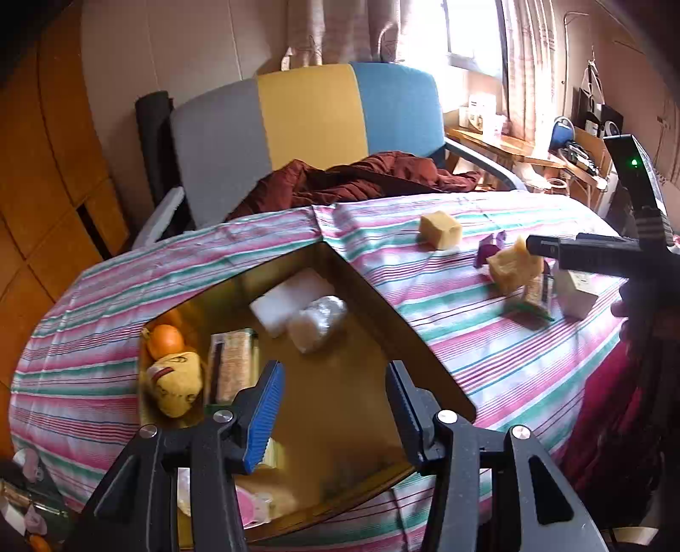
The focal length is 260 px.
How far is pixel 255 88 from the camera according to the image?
71.3 cm

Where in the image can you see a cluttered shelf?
(551,158)

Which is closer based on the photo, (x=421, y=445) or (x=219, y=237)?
(x=421, y=445)

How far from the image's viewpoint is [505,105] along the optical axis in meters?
1.022

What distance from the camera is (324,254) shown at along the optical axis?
0.336 metres

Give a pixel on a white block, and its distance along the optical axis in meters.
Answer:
(289, 297), 0.314 meters

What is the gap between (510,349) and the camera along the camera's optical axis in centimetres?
25.0

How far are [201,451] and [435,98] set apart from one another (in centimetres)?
126.7

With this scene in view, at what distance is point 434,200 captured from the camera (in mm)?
506

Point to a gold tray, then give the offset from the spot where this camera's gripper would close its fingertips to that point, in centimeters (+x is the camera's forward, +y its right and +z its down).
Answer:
[425,348], offset (8.2, 7.9, 1.0)

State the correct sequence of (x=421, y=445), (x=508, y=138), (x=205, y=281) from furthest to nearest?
1. (x=508, y=138)
2. (x=205, y=281)
3. (x=421, y=445)

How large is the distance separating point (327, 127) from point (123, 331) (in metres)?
0.919

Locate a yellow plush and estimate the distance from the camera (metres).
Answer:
(177,382), 0.220 metres

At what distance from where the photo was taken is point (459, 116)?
1102 mm

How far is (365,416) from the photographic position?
0.227 meters

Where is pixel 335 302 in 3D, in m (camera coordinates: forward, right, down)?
(0.276, 0.001, 0.006)

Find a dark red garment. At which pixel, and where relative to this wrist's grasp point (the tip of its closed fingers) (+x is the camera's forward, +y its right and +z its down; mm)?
(353, 183), offset (457, 47, -309)

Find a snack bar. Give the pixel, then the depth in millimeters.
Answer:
(234,365), 257 millimeters

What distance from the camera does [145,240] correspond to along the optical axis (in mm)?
584

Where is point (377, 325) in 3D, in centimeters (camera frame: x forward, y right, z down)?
(28.7, 4.8, 3.2)

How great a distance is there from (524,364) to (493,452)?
0.241 metres

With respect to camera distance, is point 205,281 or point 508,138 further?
point 508,138

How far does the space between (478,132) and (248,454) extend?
1557 millimetres
